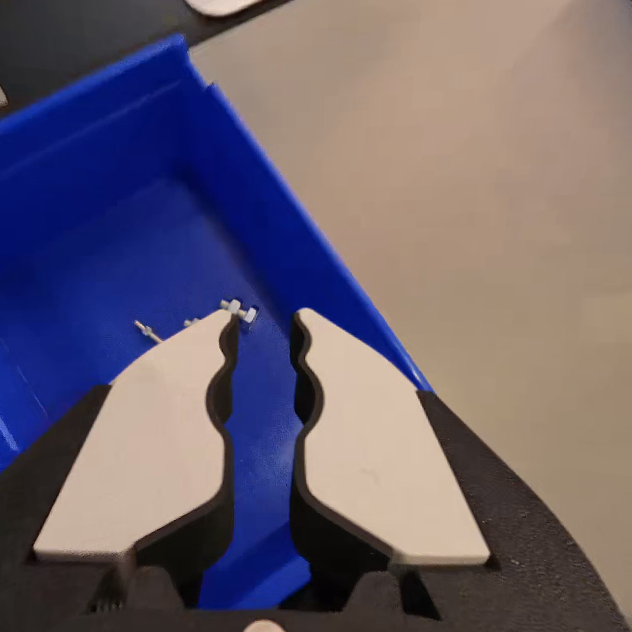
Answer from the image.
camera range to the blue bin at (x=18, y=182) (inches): 9.7
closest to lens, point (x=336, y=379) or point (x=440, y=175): point (x=336, y=379)
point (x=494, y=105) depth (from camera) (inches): 15.3
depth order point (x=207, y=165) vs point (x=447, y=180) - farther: point (x=447, y=180)
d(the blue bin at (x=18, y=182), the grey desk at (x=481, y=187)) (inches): 13.0
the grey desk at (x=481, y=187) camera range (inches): 14.6
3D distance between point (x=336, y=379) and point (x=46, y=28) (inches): 16.1
